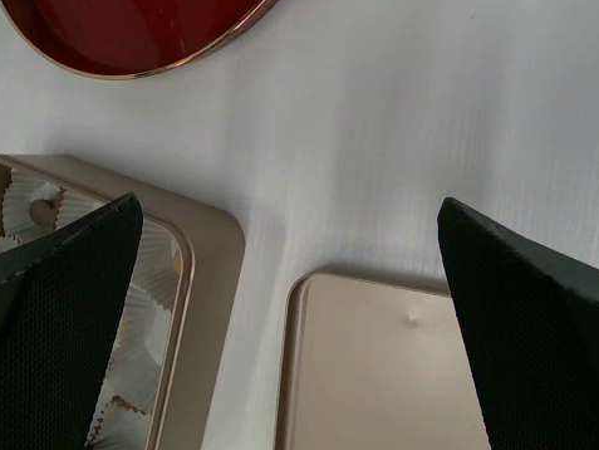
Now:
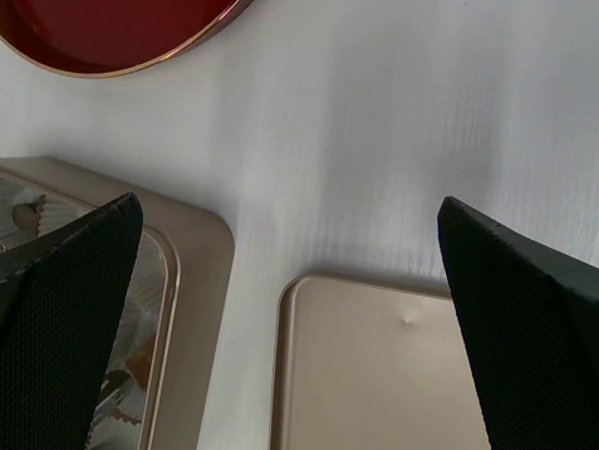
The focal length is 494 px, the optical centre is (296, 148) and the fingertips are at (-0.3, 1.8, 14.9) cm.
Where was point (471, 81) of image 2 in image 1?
[474, 89]
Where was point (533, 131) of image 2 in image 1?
[533, 138]
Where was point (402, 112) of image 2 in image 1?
[408, 118]
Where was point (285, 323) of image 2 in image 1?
[293, 319]
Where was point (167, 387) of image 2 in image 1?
[177, 380]
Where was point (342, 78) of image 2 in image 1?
[352, 85]
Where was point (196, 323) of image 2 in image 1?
[207, 317]
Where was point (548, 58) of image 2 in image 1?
[548, 69]
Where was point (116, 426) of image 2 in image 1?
[125, 418]
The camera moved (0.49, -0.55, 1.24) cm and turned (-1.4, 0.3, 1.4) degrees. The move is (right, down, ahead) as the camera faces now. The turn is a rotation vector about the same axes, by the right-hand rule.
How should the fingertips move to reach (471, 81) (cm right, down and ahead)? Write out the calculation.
In image 1: (474, 89)
Lens distortion: small
With the camera's turn undone = (474, 89) rotated by (1.4, -0.3, -1.4) degrees = (470, 73)
Shift in y = 73 - 81 = -8 px, too small to triangulate
Estimated depth ~ 23.9 cm
Right of the camera = (x - centre x) * depth / focal length = (471 - 296) * 23.9 / 494 = 8.5 cm
Down from the camera = (y - centre y) * depth / focal length = (81 - 148) * 23.9 / 494 = -3.2 cm
From the fingertips = (right, down, depth) - fingertips = (8.5, -3.2, 23.9) - (-0.3, 1.8, 14.9) = (8.8, -5.0, 9.0) cm
Would the fingertips close on that exact spot? no
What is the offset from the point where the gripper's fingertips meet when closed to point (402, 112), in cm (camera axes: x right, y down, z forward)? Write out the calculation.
In image 1: (408, 118)
Lens distortion: small
With the camera's turn undone = (408, 118) rotated by (1.4, -0.3, -1.4) degrees = (405, 103)
Shift in y = 103 - 112 = -9 px, too small to triangulate
Estimated depth ~ 25.3 cm
Right of the camera = (x - centre x) * depth / focal length = (402 - 296) * 25.3 / 494 = 5.4 cm
Down from the camera = (y - centre y) * depth / focal length = (112 - 148) * 25.3 / 494 = -1.8 cm
From the fingertips = (right, down, depth) - fingertips = (5.4, -1.8, 25.3) - (-0.3, 1.8, 14.9) = (5.7, -3.6, 10.4) cm
Would the fingertips close on that exact spot? no
